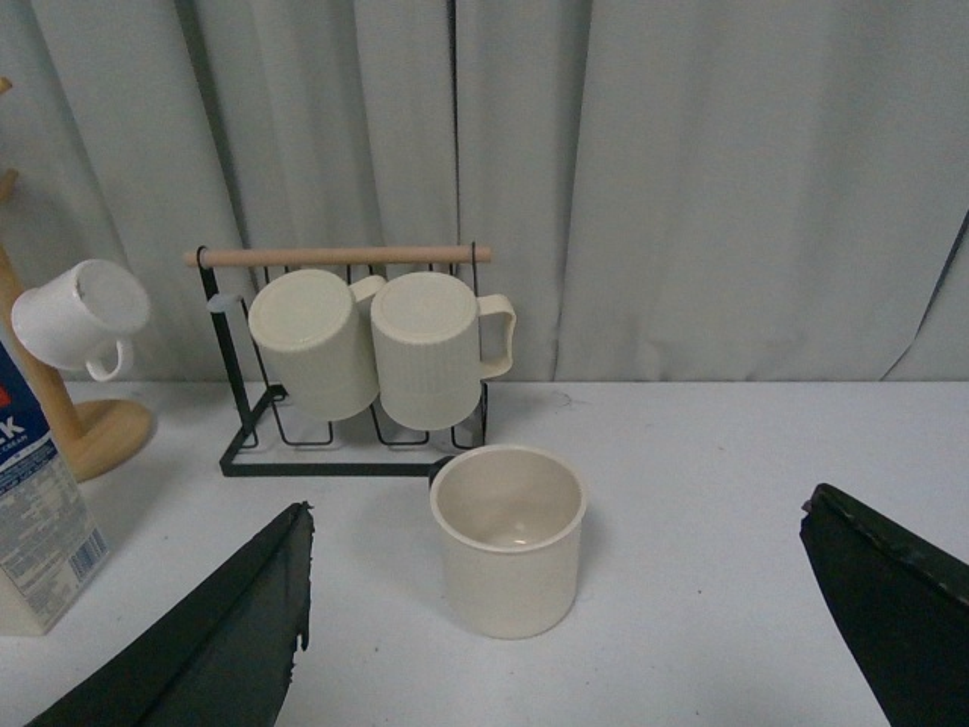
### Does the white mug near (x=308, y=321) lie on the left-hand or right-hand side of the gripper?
Left, judging by the image.

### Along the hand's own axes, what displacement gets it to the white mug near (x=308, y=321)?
Move 132 millimeters left, 111 millimeters down and 305 millimeters forward.

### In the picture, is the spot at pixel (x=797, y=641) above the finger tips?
No.

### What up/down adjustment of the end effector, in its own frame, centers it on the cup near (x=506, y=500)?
For the arm to point straight at the cup near (x=506, y=500), its up/down shift in the gripper's frame is 219 millimeters down.

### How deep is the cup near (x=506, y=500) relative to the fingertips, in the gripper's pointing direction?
243 millimeters or so.

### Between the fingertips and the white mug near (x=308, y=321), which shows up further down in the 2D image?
In the 2D image, the fingertips appear further down.

